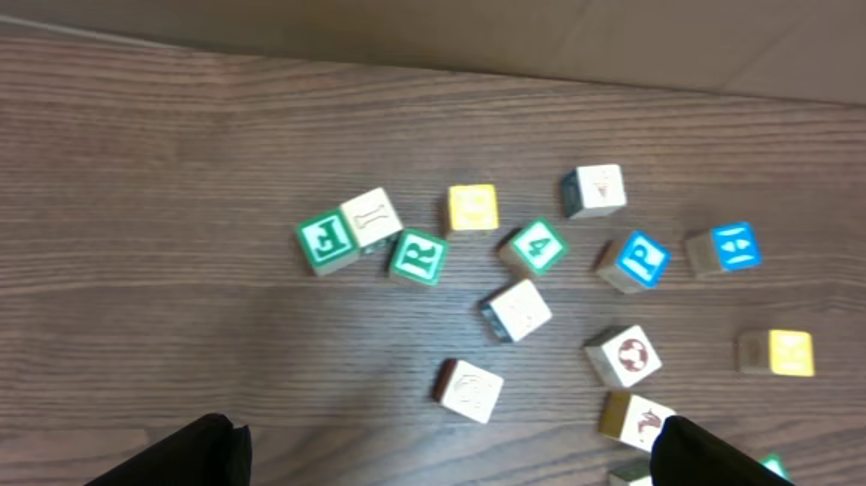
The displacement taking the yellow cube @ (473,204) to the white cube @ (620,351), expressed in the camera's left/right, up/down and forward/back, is 9.3 centimetres right, 9.3 centimetres down and 0.3 centimetres back.
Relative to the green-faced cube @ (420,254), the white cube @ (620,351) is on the right in the image.
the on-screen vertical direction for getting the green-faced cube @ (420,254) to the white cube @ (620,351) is down
